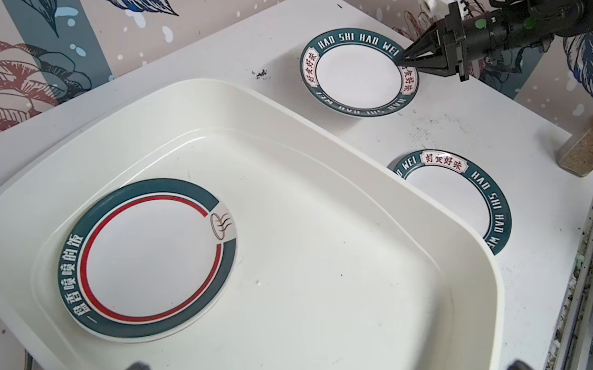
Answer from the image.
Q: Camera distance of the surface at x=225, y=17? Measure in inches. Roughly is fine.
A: approximately 28 inches
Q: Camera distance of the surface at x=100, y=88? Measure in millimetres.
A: approximately 577 millimetres
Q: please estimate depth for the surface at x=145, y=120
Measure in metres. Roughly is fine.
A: approximately 0.46 metres
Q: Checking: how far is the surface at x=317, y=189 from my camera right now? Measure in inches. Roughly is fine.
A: approximately 19 inches
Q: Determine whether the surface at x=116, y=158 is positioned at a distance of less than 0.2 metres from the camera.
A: no
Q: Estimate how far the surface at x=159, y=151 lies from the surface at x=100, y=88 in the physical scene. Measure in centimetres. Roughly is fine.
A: approximately 18 centimetres
